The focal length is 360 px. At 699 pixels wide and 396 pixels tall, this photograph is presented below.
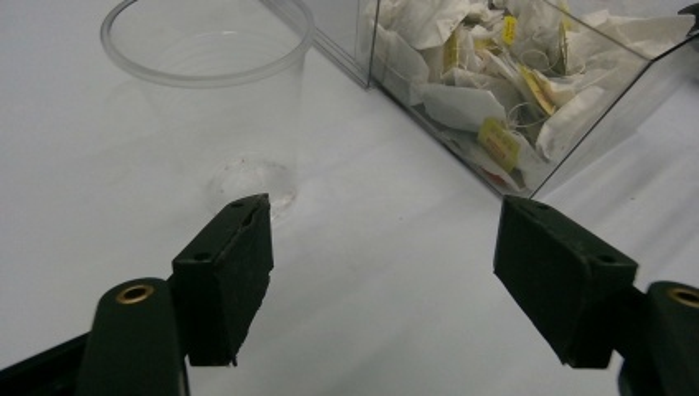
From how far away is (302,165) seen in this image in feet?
0.70

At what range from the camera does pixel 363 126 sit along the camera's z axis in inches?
9.30

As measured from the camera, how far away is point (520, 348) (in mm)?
157

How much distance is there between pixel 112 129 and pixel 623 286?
0.834 ft

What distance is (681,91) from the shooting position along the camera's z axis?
288 millimetres

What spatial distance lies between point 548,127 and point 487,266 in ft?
0.24

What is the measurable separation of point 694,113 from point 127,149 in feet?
1.32

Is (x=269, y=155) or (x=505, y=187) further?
(x=505, y=187)

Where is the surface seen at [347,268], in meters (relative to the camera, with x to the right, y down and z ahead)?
(0.000, 0.035, 0.175)

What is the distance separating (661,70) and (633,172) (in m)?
0.07

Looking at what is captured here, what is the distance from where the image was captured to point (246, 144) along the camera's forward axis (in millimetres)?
138

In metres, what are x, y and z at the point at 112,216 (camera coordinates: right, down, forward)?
(-0.121, 0.010, 0.182)

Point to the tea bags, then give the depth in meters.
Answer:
(485,81), 0.191 meters

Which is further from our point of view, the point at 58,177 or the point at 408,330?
the point at 58,177

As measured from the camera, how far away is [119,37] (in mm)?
124

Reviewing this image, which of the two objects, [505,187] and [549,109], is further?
[505,187]

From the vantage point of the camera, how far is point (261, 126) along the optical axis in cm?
13.4

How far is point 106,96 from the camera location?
0.23m

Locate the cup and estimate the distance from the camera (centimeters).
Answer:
(216,99), 11.5 centimeters
